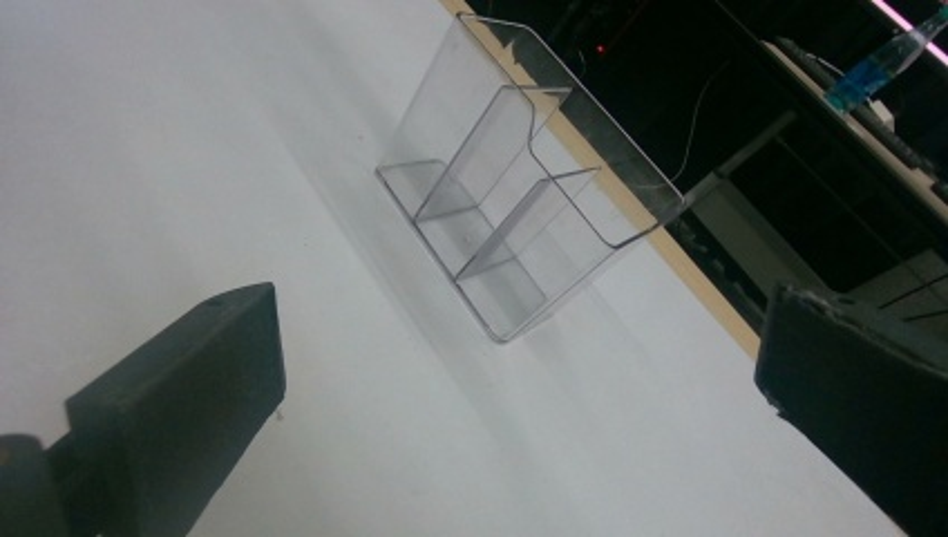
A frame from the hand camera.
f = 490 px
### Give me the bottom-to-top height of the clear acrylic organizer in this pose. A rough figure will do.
roughly 4 inches

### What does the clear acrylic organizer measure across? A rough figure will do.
roughly 5 inches

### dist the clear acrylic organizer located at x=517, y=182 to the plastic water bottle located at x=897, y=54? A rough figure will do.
roughly 47 inches

